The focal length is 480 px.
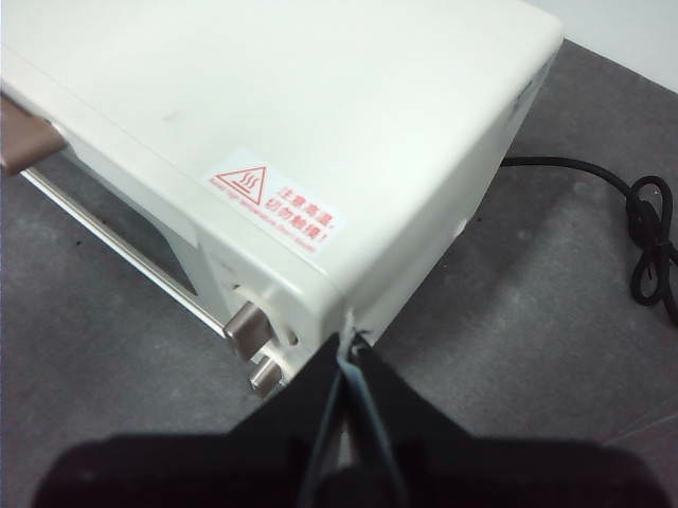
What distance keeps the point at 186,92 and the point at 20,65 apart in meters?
0.073

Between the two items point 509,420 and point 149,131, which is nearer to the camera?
point 149,131

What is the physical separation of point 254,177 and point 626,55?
52.8 cm

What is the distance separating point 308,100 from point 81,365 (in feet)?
0.871

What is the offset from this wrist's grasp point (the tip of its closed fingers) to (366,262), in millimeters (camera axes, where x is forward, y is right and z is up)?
(40, 7, 22)

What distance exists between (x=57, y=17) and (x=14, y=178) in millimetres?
257

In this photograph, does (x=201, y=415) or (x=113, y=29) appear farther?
(x=201, y=415)

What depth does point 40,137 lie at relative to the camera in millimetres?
201

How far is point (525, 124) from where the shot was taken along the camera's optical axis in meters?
0.487

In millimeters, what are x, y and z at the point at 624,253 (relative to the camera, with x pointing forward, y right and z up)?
(421, 242, -1)

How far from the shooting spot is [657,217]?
0.394 m

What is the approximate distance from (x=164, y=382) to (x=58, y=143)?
7.64 inches

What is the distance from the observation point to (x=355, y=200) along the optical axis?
0.182 metres

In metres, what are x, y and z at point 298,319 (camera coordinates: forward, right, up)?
(0.182, -0.019, -0.025)

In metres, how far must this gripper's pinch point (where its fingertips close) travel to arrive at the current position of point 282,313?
0.061

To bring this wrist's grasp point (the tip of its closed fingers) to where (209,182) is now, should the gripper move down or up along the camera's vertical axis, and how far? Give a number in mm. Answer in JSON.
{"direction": "up", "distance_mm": 52}

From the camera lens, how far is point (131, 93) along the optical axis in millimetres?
199

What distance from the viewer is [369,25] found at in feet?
0.750

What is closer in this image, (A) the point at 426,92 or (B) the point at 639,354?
(A) the point at 426,92

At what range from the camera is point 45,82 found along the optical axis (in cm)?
19.9

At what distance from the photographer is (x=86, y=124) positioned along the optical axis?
7.49 inches

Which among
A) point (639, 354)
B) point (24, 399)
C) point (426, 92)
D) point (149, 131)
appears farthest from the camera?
point (639, 354)

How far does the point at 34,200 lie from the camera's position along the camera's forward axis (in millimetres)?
406

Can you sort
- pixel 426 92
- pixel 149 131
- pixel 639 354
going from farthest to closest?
pixel 639 354, pixel 426 92, pixel 149 131

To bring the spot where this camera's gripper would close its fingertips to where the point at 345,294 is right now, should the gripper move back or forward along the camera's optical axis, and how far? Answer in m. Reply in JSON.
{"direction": "forward", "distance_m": 0.037}

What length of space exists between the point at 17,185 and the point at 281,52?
1.056 ft

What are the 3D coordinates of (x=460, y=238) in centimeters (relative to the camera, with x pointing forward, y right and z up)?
(41.6, 9.8, 1.2)
